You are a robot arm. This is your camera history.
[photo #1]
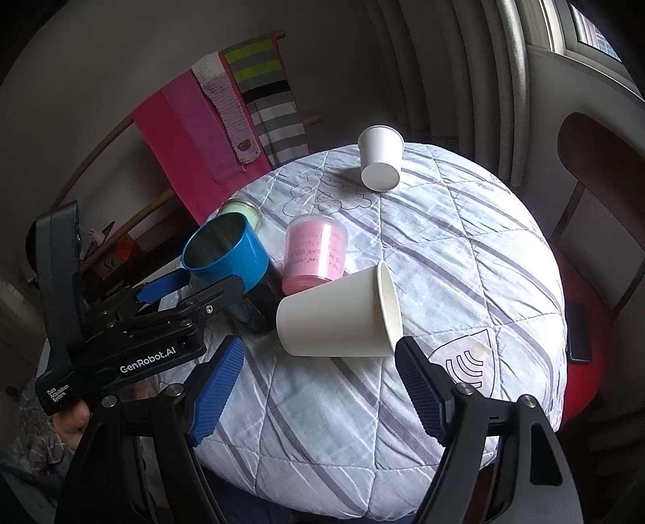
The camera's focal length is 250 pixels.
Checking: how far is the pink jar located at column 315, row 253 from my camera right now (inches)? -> 9.1
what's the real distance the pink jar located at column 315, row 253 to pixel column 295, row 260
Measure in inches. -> 0.8
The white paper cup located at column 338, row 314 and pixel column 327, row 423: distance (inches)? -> 3.7
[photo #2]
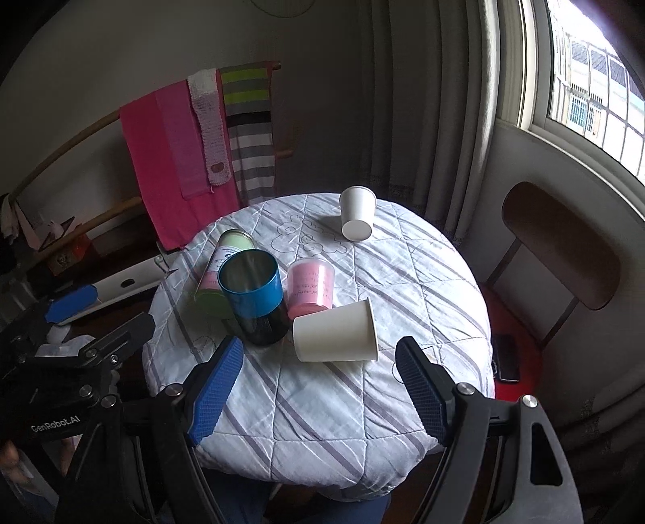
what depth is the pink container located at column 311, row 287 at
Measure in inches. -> 12.3
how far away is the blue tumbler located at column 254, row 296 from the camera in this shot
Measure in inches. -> 9.6
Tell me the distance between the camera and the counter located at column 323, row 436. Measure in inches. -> 9.0
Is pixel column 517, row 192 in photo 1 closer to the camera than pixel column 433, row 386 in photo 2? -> No
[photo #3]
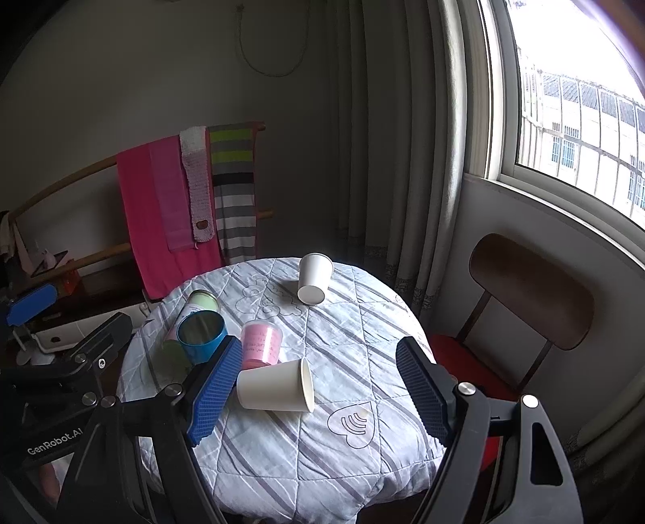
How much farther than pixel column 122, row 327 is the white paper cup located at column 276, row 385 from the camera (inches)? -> 6.5
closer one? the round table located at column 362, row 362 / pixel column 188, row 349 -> pixel column 188, row 349
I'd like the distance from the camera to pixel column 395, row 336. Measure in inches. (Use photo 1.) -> 7.2
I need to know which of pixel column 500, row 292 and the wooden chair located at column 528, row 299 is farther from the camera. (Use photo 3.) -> pixel column 500, row 292
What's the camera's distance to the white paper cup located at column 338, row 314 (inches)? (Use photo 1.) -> 6.6
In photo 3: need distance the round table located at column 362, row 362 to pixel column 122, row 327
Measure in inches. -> 13.3
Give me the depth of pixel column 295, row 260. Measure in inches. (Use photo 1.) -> 9.1
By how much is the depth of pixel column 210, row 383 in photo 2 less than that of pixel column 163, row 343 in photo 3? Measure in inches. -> 9.7
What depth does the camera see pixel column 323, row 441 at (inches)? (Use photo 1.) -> 6.6
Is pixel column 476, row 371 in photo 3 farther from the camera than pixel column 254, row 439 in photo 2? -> Yes
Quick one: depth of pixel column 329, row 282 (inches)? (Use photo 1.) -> 7.5
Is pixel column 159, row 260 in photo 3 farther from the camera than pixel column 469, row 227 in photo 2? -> Yes
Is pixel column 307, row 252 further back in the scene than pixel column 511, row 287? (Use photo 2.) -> No
